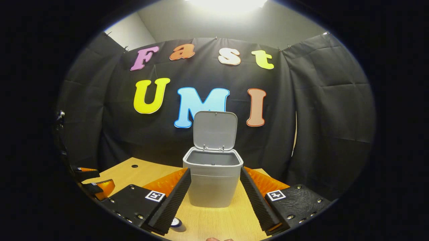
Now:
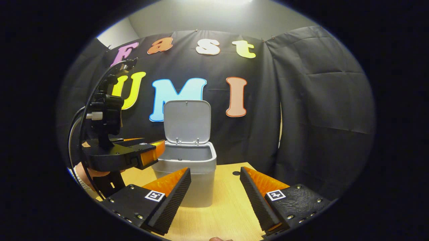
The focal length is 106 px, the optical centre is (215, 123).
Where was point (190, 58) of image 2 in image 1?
[212, 67]
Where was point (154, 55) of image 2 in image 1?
[177, 61]
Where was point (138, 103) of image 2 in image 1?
[162, 109]
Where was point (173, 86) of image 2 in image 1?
[198, 95]
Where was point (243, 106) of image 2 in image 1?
[262, 117]
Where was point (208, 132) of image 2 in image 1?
[233, 141]
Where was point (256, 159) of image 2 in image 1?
[271, 165]
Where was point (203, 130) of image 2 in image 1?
[229, 138]
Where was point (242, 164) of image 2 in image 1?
[257, 170]
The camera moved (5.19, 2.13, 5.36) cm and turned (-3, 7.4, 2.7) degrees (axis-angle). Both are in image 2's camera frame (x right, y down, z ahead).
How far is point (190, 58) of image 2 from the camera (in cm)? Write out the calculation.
In image 1: (212, 67)
Lens distortion: too large to triangulate
Estimated depth ≈ 59.4 cm
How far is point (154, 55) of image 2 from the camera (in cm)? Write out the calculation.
In image 1: (177, 61)
Lens distortion: too large to triangulate
Estimated depth ≈ 53.7 cm
